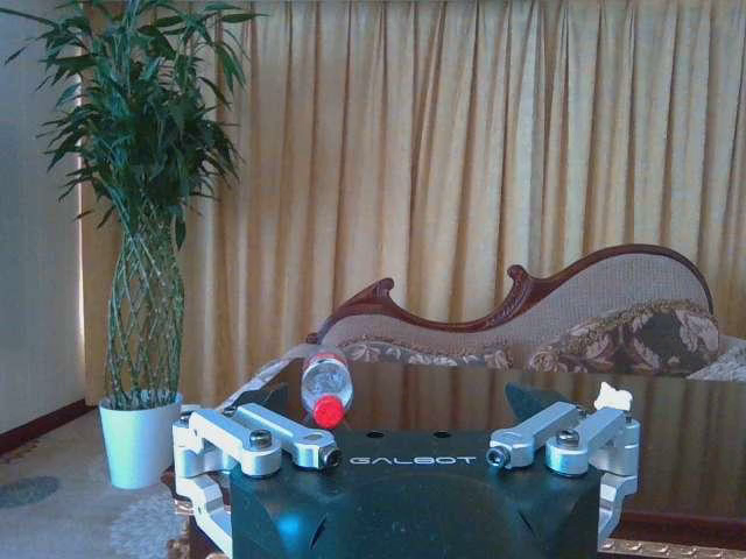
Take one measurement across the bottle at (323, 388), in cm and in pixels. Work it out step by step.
Real size: about 6.2 cm
Edge pixels: (301, 388), (352, 388)
Size in the image = 352 - 301 = 51 px
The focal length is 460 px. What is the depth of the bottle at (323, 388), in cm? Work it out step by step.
Distance = focal length * real size / size in the image = 460 * 6.2 / 51 = 55.9 cm
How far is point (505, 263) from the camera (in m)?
2.436
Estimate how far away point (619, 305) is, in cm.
183.1
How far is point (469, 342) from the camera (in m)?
1.873
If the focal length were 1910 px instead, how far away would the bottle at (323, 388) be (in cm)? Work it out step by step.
Distance = focal length * real size / size in the image = 1910 * 6.2 / 51 = 232.2 cm
